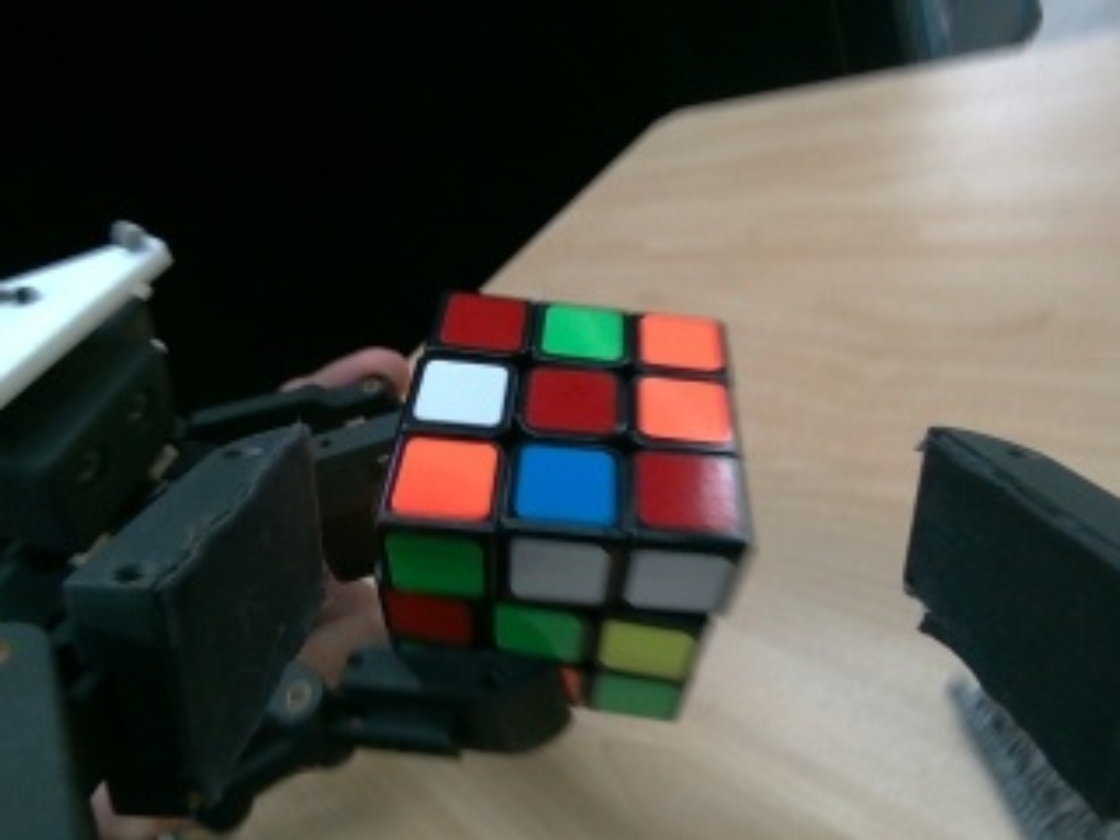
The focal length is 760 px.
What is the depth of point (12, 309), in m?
0.15
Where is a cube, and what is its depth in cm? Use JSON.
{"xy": [565, 491], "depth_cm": 12.0}
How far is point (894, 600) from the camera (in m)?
0.24
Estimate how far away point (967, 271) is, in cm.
33.2
